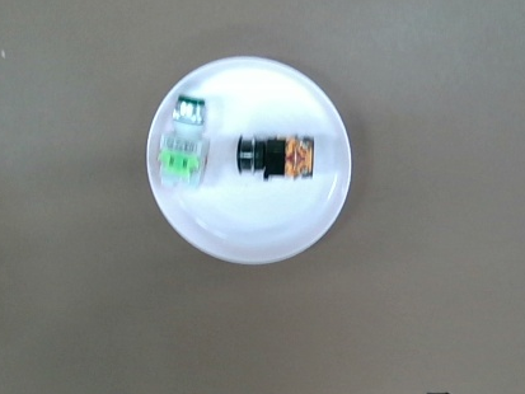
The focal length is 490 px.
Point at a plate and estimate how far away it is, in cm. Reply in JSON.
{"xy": [249, 219], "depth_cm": 47.2}
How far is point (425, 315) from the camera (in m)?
0.492
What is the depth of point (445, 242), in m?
0.470
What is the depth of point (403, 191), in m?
0.459
